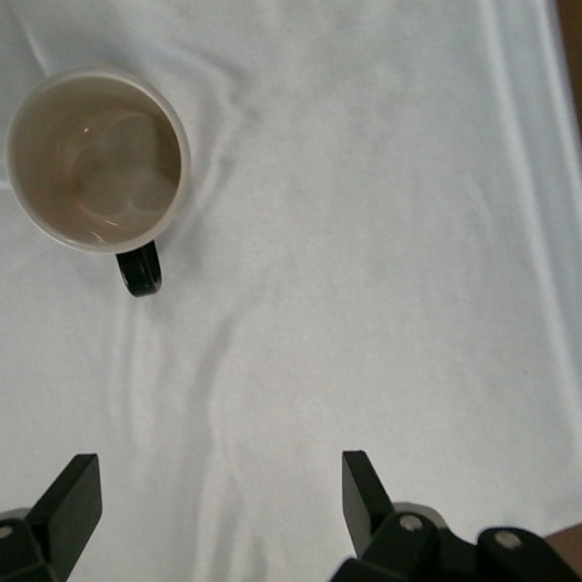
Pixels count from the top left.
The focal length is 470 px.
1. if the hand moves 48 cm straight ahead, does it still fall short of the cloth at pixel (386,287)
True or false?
False.
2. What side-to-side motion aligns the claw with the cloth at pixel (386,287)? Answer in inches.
Right: 4.5 in.
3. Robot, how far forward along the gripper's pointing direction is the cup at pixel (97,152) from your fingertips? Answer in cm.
17.0 cm.
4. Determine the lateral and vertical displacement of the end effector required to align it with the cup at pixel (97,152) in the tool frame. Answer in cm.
Left: 9.3 cm and up: 13.6 cm.
